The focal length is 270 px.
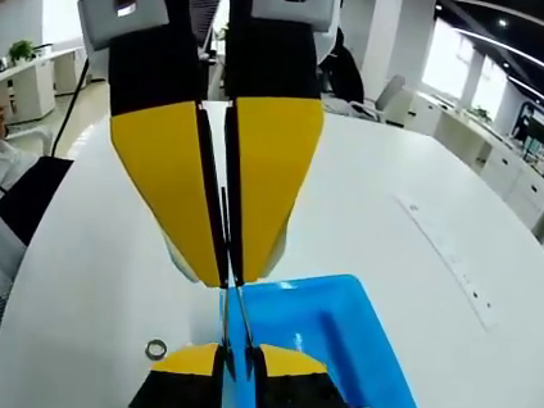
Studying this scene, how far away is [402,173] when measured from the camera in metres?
0.566

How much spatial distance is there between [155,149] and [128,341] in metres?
0.201

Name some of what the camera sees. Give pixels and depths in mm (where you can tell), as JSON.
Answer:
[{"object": "thin metal tweezers", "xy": [225, 317]}, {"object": "container", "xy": [343, 335], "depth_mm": 222}]

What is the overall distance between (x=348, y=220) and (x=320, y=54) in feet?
1.101

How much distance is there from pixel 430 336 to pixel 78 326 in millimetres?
361

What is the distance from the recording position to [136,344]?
18.3 cm

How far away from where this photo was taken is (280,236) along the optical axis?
0.069 metres

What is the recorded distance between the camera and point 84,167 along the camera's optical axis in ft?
1.204

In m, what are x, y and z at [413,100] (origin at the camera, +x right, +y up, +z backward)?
(1.979, 1.443, -3.209)

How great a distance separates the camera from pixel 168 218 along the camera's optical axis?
6.2 centimetres

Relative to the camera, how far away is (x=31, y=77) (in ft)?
6.375

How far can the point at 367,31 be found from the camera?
3696 mm

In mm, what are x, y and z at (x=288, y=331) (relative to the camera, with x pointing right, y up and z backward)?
(16, -113, -224)

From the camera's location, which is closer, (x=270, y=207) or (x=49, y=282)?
(x=270, y=207)

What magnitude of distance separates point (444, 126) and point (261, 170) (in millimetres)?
3207

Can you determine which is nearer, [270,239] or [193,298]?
[270,239]

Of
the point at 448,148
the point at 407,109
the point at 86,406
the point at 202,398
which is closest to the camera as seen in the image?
the point at 202,398

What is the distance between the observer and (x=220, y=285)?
7.1cm
